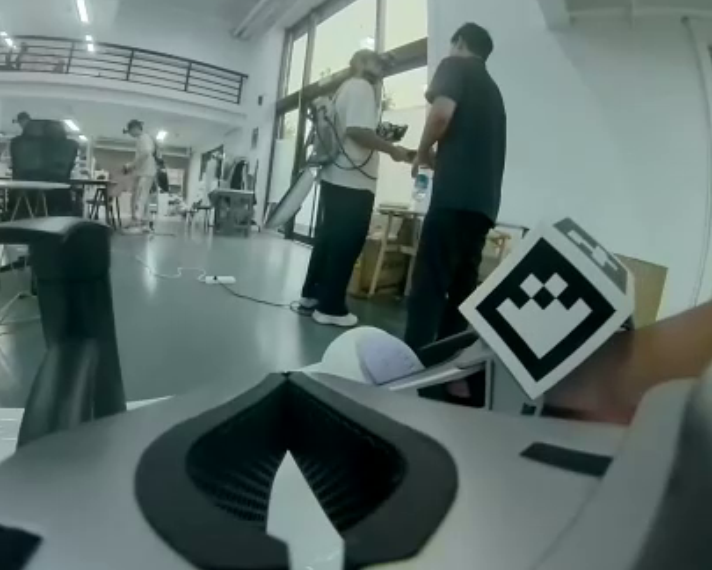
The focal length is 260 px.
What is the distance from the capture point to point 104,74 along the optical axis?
2.540 m

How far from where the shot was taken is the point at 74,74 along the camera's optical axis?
2.054 m

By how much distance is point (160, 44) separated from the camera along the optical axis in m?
3.017

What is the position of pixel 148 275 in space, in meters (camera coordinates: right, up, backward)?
(-1.534, 0.033, -1.593)

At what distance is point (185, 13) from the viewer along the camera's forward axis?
297.9cm

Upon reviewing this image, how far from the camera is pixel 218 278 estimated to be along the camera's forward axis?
1.840 meters

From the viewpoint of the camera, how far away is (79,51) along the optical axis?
1.986m

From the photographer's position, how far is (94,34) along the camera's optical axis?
6.639 ft

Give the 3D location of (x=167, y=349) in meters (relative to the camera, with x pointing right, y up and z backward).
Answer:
(-0.795, -0.310, -0.962)

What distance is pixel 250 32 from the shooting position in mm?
3942

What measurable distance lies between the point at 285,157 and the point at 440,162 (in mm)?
4268

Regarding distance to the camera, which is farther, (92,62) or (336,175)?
(92,62)

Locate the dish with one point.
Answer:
(370, 356)

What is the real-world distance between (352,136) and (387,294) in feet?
4.673

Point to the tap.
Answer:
(74, 322)

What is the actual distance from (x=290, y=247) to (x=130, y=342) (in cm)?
299.5

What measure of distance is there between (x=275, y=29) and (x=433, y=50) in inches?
167.18

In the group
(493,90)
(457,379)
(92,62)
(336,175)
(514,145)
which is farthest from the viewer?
(92,62)

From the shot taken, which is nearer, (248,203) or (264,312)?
(264,312)
